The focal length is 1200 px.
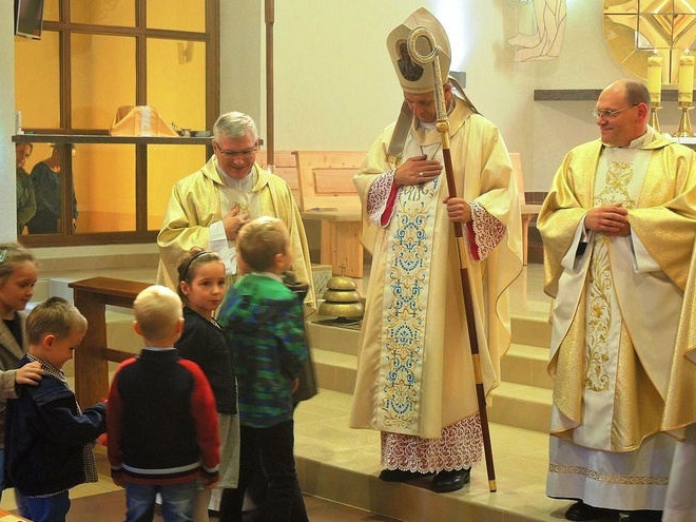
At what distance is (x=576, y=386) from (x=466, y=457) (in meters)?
0.63

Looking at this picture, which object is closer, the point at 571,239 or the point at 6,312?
the point at 6,312

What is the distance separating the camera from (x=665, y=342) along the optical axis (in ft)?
13.8

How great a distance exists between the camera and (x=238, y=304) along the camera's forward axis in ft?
12.2

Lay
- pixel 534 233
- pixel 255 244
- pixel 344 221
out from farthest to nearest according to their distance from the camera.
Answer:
1. pixel 534 233
2. pixel 344 221
3. pixel 255 244

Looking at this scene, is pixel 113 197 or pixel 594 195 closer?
pixel 594 195

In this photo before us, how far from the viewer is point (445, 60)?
462 centimetres

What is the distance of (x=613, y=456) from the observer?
165 inches

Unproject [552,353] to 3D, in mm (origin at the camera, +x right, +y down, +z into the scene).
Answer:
(750, 341, 4413)

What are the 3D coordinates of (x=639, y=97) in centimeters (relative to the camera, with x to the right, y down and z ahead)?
(103, -58, 425)

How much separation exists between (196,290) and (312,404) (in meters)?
2.77

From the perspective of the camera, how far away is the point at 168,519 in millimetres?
3425

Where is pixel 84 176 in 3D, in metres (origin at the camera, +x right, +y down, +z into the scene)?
(-2.19, -0.70, 9.92)

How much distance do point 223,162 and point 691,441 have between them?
6.63 feet

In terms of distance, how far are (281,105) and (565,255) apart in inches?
223

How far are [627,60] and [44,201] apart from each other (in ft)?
17.5

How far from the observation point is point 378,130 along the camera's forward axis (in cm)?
1045

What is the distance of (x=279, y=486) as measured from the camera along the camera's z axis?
12.6 ft

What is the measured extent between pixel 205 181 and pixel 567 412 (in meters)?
1.71

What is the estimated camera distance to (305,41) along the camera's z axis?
388 inches

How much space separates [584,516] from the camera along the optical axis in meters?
4.30

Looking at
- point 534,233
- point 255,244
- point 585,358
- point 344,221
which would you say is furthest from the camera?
point 534,233
